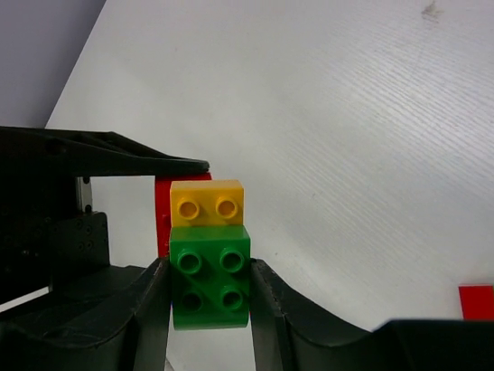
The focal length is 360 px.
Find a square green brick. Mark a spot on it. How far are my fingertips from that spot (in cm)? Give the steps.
Where the fingertips would meet: pixel (210, 265), depth ≈ 14.9 cm
Square green brick: pixel (209, 255), depth ≈ 13.8 cm
Forward = object depth − fingertip depth = 13.8 − 14.9 = -1.1 cm
Right of the fingertips ≈ 0.0 cm
Down from the fingertips ≈ -0.5 cm
Distance = √(forward² + right² + down²) = √((-1.1)² + 0.0² + (-0.5)²) = 1.2 cm
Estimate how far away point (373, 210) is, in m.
0.304
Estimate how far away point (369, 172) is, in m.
0.309
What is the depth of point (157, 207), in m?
0.193
